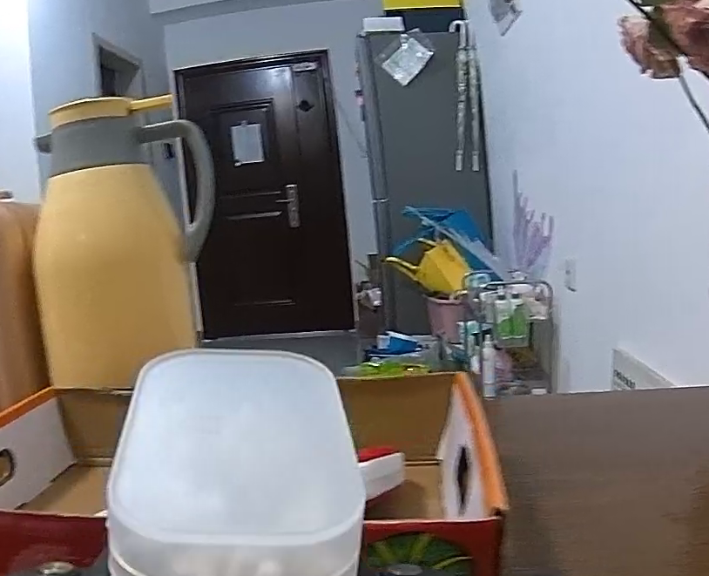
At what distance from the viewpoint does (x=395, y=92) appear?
2988 mm

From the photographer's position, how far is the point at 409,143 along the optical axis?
3.016 meters

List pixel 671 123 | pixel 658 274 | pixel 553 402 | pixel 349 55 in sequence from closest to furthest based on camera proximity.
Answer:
pixel 553 402, pixel 671 123, pixel 658 274, pixel 349 55

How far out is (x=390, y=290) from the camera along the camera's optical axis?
3.119m

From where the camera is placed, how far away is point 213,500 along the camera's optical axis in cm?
8.8

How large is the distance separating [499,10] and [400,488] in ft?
7.297

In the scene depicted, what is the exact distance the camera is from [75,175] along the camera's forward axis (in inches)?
20.06

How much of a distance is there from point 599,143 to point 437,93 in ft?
5.186

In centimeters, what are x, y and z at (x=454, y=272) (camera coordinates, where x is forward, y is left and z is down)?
(264.4, -40.9, -7.0)

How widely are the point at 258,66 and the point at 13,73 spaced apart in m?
2.322

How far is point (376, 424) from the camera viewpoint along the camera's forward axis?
462 mm

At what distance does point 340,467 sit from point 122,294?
0.453 m

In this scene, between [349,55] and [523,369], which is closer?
[523,369]

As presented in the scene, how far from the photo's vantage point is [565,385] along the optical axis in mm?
1914

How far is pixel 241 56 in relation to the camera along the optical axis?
15.011 ft

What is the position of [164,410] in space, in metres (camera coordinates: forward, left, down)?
(0.103, 0.031, 0.020)

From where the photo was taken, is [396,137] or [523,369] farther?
[396,137]

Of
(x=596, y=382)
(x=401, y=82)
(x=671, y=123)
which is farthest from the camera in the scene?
(x=401, y=82)

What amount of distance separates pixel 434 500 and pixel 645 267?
1.075 meters

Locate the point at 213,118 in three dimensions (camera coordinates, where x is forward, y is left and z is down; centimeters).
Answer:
(466.9, 100.4, -129.0)

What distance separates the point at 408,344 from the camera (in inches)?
115.76

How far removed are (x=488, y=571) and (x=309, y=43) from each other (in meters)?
4.731

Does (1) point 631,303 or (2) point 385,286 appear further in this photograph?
(2) point 385,286
